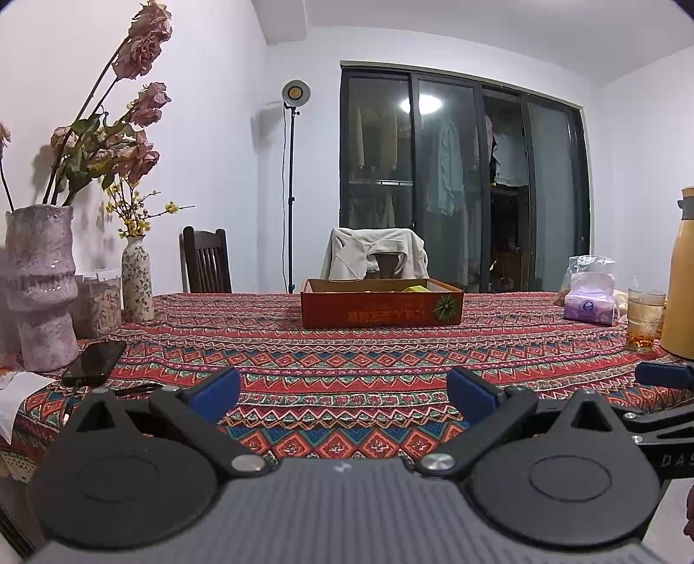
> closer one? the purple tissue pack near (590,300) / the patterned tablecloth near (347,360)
Between the patterned tablecloth near (347,360) and the purple tissue pack near (590,300), the nearer to the camera turns out to be the patterned tablecloth.
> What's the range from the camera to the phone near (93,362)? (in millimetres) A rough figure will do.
In camera coordinates, the phone near (93,362) has a depth of 356 mm.
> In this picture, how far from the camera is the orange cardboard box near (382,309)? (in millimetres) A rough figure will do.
The orange cardboard box near (382,309) is at a depth of 626 mm.
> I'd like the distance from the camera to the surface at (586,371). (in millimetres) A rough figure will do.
In camera coordinates, the surface at (586,371) has a depth of 360 mm.
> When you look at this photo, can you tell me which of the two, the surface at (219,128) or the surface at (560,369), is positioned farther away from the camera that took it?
Out of the surface at (219,128) and the surface at (560,369), the one further from the camera is the surface at (219,128).
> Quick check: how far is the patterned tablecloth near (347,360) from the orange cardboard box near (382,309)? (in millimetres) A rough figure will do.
The distance separating the patterned tablecloth near (347,360) and the orange cardboard box near (382,309) is roughly 193 mm.
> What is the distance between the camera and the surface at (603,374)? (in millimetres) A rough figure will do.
Along the camera's viewing axis, the surface at (603,374) is 339 mm out.
